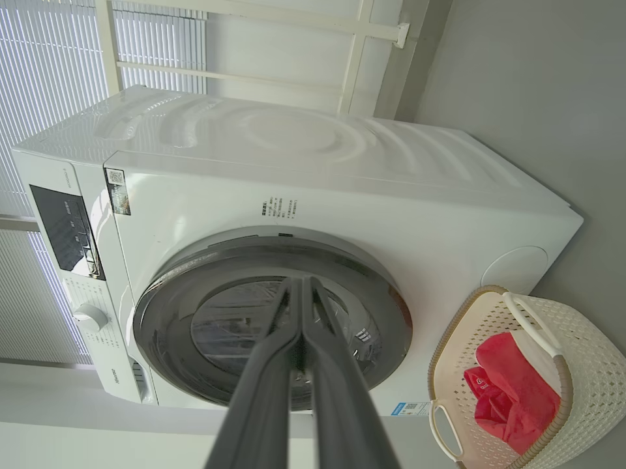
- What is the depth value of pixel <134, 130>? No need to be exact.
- 465 mm.
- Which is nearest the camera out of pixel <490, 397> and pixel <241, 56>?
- Pixel <490, 397>.
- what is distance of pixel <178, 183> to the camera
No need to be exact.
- 389 mm.
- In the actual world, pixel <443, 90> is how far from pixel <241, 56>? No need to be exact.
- 657 mm.
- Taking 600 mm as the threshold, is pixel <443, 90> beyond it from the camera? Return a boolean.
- True
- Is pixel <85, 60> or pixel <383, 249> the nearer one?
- Pixel <383, 249>.
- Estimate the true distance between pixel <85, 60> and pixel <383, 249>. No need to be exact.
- 1180 mm.
